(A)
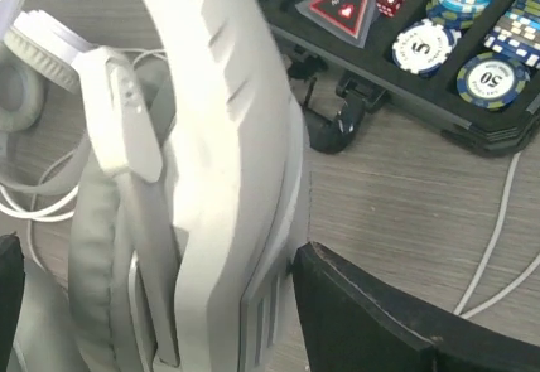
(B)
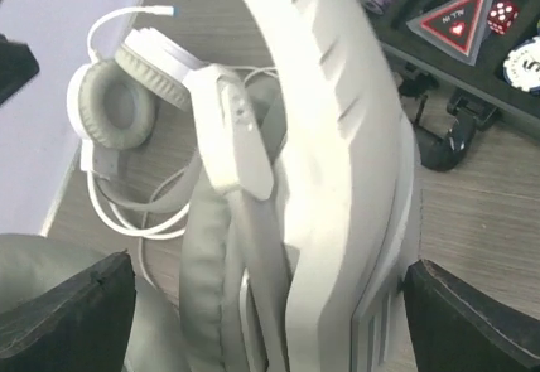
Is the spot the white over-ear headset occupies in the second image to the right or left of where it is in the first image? right
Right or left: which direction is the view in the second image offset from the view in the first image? left
